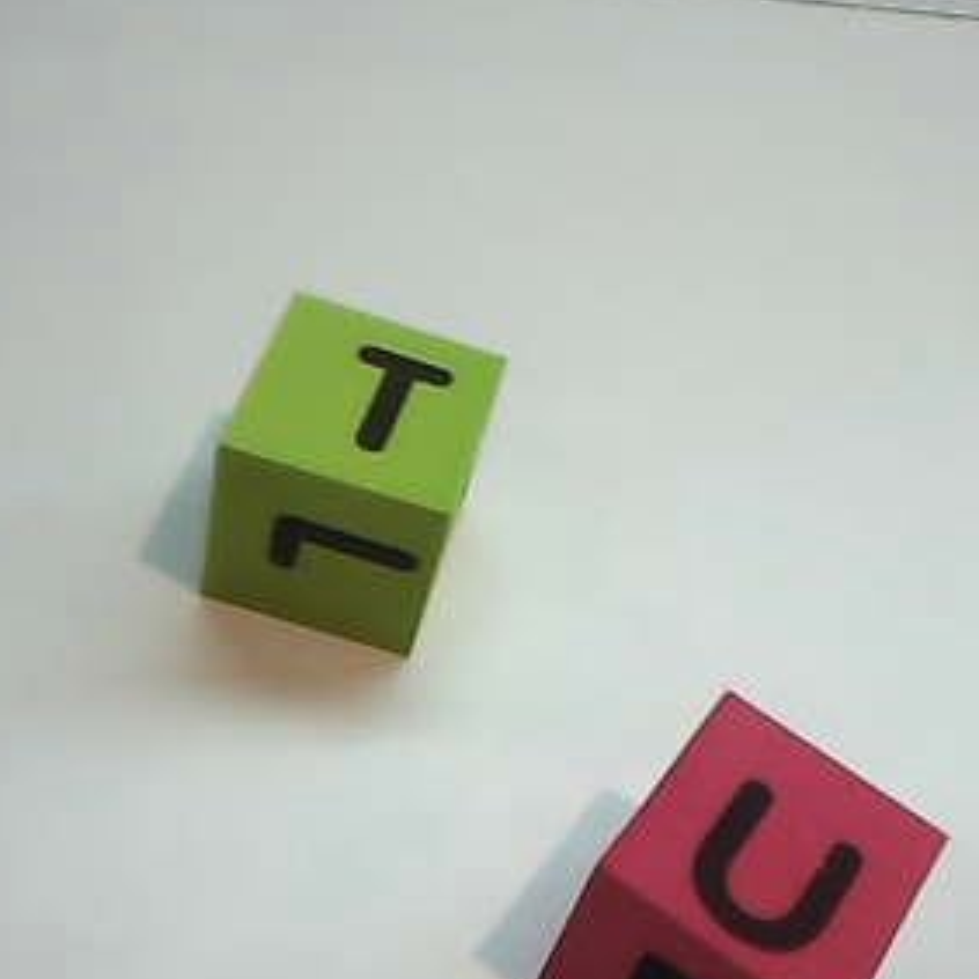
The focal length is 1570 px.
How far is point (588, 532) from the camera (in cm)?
39.4
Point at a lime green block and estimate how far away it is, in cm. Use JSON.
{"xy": [362, 414], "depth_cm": 32.9}
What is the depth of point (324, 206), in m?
0.451
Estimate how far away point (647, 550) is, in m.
0.395
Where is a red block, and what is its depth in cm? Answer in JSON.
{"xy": [730, 925], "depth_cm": 27.2}
